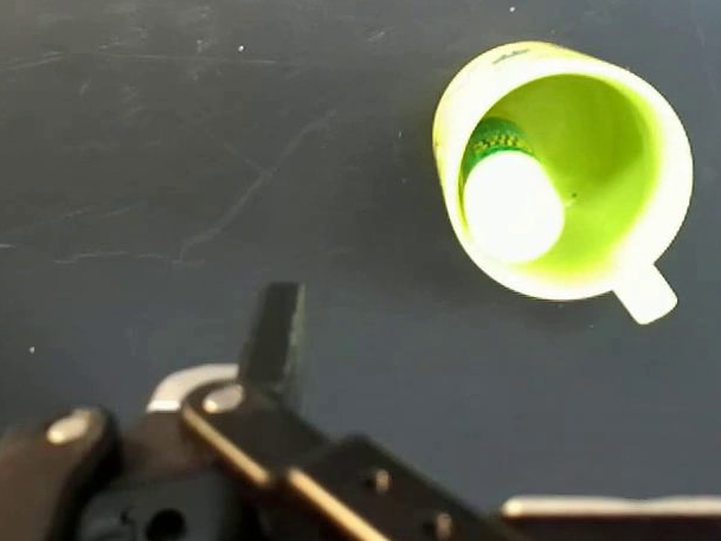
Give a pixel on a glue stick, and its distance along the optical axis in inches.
(513, 206), 11.1 in

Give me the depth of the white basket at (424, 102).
No white basket in view, so I can't say.

